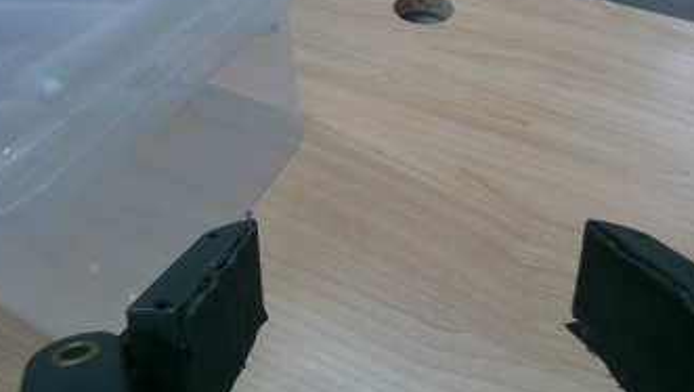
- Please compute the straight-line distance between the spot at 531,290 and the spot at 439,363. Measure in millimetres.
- roughly 60 millimetres
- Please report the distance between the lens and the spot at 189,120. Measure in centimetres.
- 19.4 centimetres, roughly.
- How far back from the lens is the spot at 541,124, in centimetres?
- Roughly 28.7 centimetres from the viewpoint.
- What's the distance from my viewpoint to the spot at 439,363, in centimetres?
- 19.6 centimetres.
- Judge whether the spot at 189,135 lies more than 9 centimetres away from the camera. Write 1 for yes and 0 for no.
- 1
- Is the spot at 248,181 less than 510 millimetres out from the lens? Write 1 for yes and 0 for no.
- 1
